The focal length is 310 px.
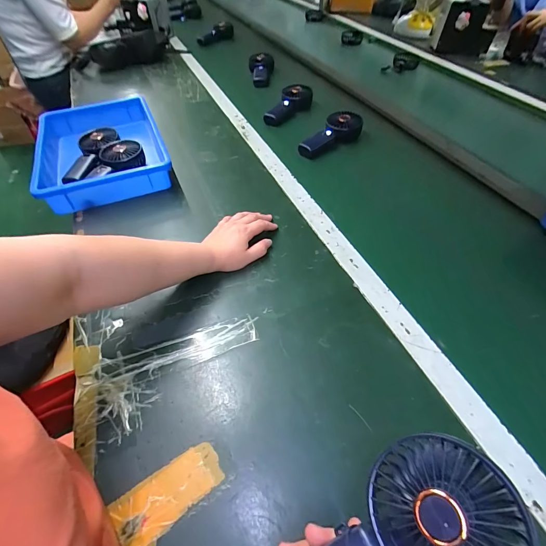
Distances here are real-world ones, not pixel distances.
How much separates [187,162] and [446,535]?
758 mm

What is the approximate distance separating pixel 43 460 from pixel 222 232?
0.361 meters

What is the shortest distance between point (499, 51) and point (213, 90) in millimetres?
1229

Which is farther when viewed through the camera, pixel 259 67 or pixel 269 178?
pixel 259 67

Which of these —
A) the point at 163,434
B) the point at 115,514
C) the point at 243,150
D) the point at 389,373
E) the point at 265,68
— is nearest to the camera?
the point at 115,514

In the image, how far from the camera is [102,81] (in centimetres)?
111.5

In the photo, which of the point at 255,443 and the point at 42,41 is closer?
the point at 255,443

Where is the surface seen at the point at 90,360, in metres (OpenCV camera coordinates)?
(-0.236, 0.113, 0.405)

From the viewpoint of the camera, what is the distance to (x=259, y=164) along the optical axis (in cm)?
71.5

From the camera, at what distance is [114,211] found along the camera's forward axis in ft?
2.012

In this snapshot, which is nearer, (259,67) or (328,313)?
(328,313)

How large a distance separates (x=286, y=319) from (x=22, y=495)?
0.312 meters

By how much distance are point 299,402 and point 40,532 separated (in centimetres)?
24.9

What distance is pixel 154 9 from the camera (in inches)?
50.16

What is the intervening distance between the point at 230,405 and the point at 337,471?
0.133m

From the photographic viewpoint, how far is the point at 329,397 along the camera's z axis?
36.8cm

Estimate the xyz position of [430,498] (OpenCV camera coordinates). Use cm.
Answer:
(9.4, 13.4, 18.7)

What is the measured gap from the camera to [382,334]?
424 millimetres

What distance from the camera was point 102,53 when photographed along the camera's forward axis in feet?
4.141

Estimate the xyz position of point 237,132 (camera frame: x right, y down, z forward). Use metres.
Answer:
(-0.091, -0.365, 0.820)

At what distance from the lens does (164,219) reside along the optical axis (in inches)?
24.08

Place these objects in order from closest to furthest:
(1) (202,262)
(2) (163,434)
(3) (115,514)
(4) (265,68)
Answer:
1. (3) (115,514)
2. (2) (163,434)
3. (1) (202,262)
4. (4) (265,68)

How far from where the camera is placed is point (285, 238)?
0.549 meters
